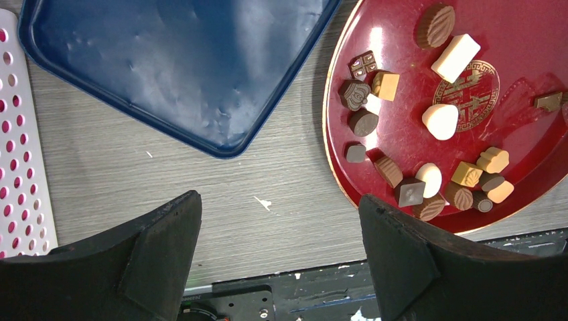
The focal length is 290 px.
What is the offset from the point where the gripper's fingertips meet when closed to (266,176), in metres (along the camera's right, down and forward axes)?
(-0.015, -0.003, 0.143)

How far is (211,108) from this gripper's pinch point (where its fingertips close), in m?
0.138

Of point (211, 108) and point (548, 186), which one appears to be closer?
point (211, 108)

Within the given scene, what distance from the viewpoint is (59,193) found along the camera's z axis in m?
0.270

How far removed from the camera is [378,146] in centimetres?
29.1

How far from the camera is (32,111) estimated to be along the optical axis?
229 mm

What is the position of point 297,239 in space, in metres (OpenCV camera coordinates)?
(0.016, 0.088, 0.331)

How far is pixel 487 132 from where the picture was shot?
0.302 meters

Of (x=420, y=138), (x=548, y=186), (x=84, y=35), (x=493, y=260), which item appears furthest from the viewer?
(x=548, y=186)

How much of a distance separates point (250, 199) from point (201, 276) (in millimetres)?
117

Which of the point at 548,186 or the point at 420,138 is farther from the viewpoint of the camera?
the point at 548,186

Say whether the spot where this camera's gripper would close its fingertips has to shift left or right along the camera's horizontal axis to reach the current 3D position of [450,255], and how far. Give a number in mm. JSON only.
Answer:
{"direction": "right", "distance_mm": 42}

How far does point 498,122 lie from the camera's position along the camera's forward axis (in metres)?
0.299

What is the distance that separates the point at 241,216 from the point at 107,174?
0.134 meters

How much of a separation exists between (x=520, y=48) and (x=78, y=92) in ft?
1.301

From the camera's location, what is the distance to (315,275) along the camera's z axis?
358 mm

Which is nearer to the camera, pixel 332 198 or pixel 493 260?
pixel 493 260

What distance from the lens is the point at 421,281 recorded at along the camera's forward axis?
8.1 cm

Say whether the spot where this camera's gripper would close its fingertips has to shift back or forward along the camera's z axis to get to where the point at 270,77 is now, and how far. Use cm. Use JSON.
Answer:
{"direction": "forward", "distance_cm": 10.1}

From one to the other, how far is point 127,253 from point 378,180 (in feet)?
0.886

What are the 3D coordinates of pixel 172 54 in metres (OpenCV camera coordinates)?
(-0.090, -0.087, 0.233)

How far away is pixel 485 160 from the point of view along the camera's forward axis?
0.994 ft

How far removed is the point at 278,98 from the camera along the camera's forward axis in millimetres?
253

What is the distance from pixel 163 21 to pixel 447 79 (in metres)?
0.244

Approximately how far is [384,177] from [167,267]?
23.6cm

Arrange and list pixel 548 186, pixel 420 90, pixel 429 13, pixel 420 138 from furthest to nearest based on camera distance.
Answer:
pixel 548 186 > pixel 420 138 > pixel 420 90 > pixel 429 13

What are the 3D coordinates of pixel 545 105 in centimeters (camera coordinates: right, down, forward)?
(26.9, -5.9, 29.4)
